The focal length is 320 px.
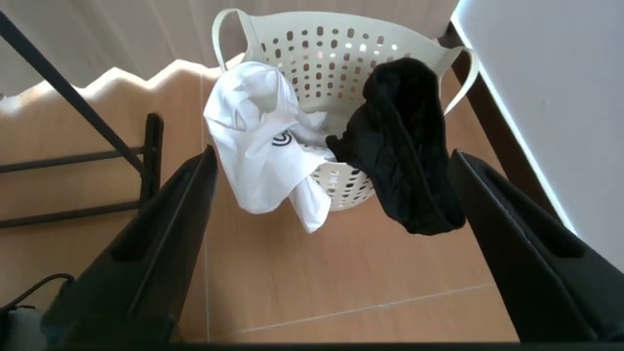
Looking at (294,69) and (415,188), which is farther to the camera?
(294,69)

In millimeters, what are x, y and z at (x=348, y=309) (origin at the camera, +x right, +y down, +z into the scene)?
(81, 296, 708)

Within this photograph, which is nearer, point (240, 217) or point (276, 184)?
point (276, 184)

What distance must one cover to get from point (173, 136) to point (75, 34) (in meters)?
0.37

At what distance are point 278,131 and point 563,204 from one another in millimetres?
694

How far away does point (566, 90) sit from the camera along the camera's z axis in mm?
679

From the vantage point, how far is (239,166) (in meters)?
0.53

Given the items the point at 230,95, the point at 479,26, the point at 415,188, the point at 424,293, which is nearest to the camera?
the point at 415,188

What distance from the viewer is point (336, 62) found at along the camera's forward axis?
79.3cm

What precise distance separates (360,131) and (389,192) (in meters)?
0.11

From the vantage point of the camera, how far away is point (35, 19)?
2.562 feet

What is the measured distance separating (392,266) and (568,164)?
45.5 centimetres

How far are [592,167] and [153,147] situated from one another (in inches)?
40.69

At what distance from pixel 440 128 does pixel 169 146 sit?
0.73 meters

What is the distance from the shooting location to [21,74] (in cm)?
90.6

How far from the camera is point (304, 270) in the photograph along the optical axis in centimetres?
74.5

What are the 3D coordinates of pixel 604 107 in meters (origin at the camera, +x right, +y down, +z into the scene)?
(0.565, -0.135, 0.610)

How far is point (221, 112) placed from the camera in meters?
0.56

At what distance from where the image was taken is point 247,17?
0.61 metres

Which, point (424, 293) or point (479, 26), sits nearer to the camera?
point (424, 293)

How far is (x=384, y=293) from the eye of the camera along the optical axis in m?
0.73

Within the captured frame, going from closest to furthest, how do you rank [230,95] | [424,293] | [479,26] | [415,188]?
[415,188]
[230,95]
[424,293]
[479,26]

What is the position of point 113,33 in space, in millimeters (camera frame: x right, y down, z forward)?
(-529, -382, 833)
